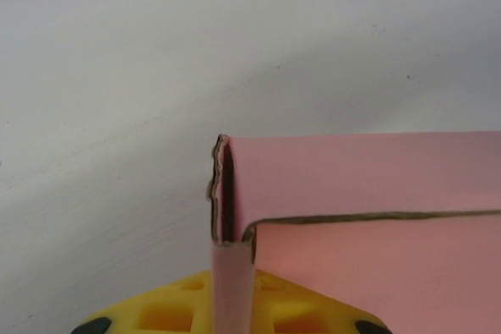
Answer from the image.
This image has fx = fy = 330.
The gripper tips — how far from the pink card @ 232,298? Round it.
~4 centimetres

